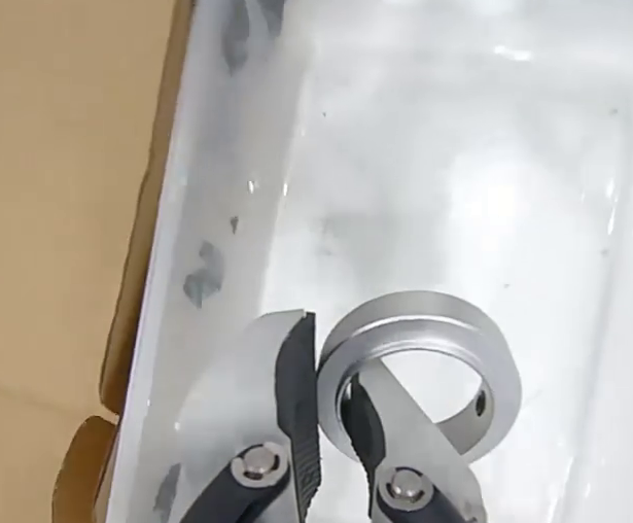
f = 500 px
[request] I wonder if the spot at pixel x=353, y=381 is further away from the camera than the spot at pixel x=555, y=432. Answer yes or no.
[reply] no
[request] I wonder if the spot at pixel x=455, y=480 is further away from the camera than the spot at pixel x=493, y=240. Answer yes or no.
[reply] no
[request] Work out how far the spot at pixel x=508, y=205 is from the camera's viewpoint.
[reply] 10.2 in
[request] How far off is the spot at pixel x=264, y=193 from whoever took this picture?
[reply] 10.7 in
[request] how far away is the spot at pixel x=541, y=393 from the camera in this shot
[reply] 9.3 in
[request] how far away is the spot at pixel x=455, y=480 from the spot at pixel x=353, y=381
[reply] 1.5 in
